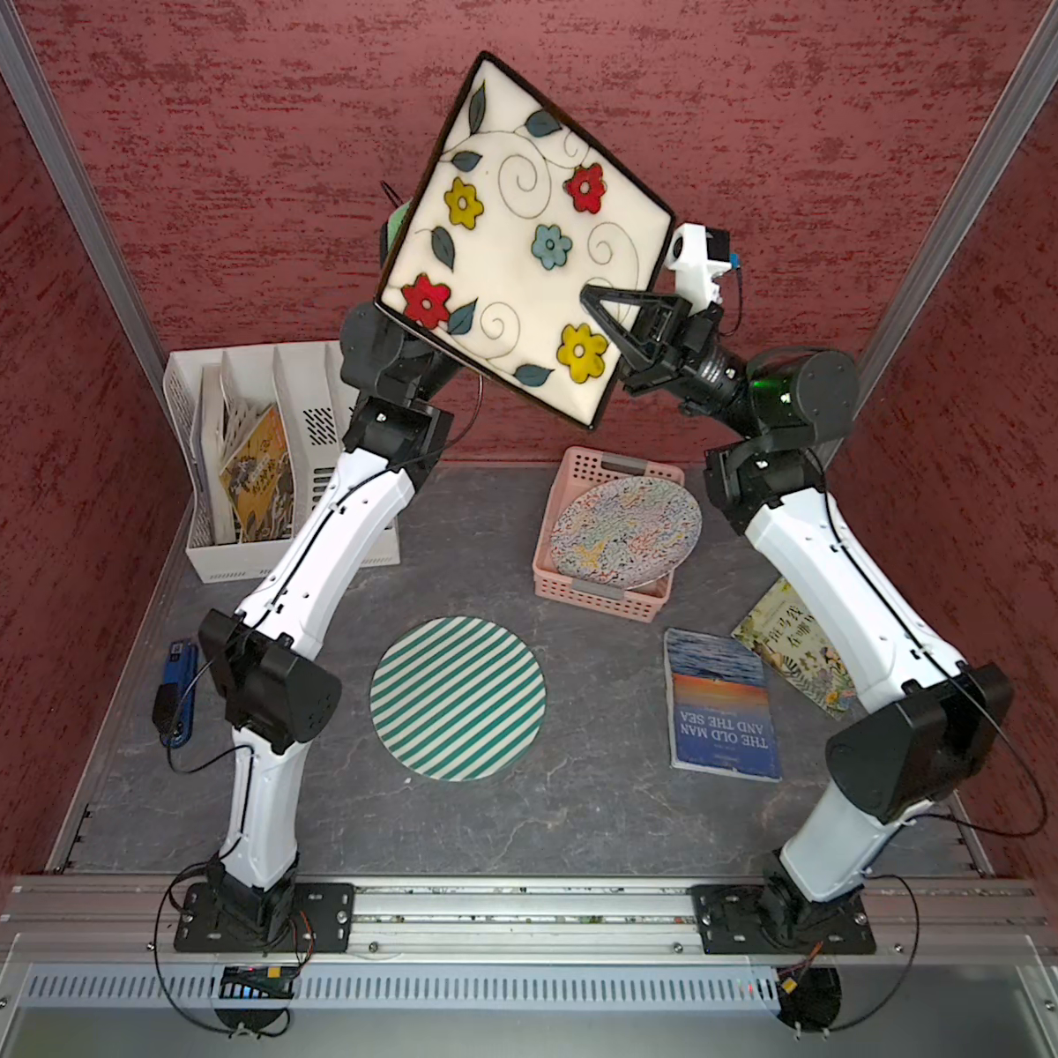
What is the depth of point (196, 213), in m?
0.897
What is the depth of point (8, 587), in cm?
76.1
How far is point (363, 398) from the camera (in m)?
0.503
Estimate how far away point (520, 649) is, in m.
0.980
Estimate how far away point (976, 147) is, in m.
0.828
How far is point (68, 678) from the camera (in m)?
0.871
